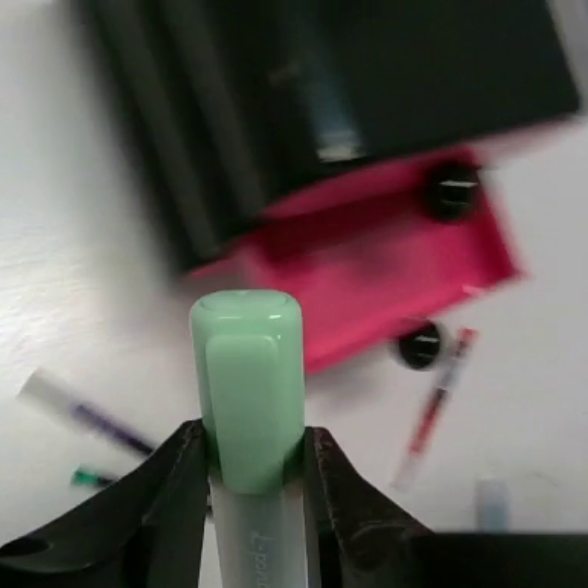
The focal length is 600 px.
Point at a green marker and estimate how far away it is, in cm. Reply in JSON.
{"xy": [247, 334], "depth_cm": 12.4}
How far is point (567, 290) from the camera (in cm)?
53.2
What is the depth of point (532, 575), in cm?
3.3
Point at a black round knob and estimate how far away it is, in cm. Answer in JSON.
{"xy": [453, 182], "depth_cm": 27.0}
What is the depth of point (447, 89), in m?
0.24
